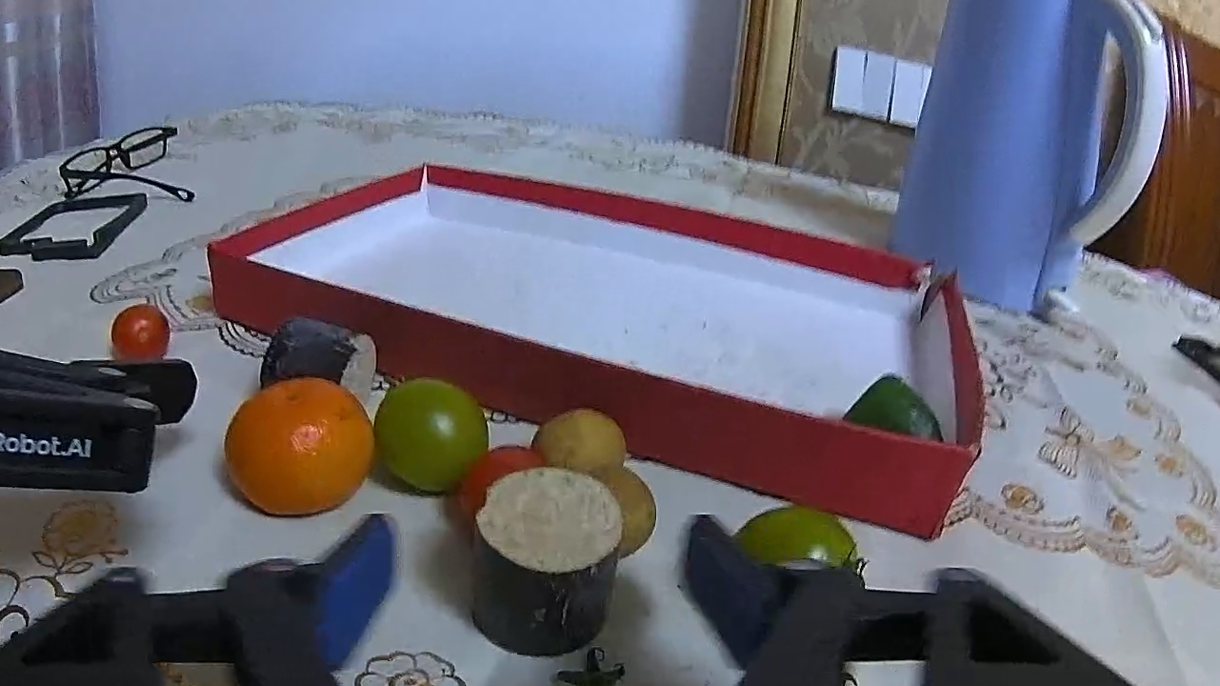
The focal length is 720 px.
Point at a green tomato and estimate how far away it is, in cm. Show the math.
Location: (429, 427)
Edge pixels: (393, 473), (462, 391)
Span in pixels = sqrt((462 - 393)^2 + (473 - 391)^2) = 107 px
Real span: about 3.2 cm
Distance from the camera = focal length * real span / span in pixels = 720 * 3.2 / 107 = 21.5 cm
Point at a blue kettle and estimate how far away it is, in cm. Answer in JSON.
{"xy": [1005, 198], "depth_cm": 37.8}
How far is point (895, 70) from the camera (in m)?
0.837
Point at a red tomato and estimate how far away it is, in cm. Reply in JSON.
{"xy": [143, 332], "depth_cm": 26.1}
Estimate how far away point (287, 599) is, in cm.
8.2
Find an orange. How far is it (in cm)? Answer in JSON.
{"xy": [301, 439], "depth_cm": 18.9}
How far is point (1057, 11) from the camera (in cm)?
32.0
